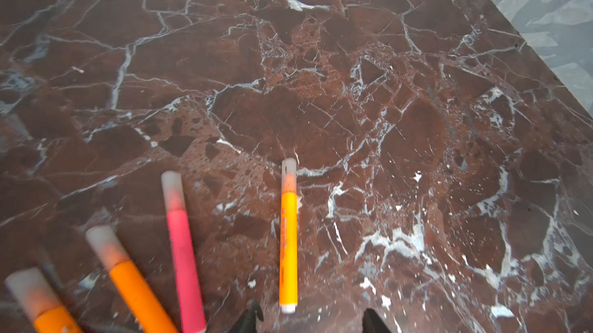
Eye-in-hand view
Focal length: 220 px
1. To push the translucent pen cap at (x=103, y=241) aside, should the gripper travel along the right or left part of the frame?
Left.
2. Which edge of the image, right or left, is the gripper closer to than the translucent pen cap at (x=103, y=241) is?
Right.
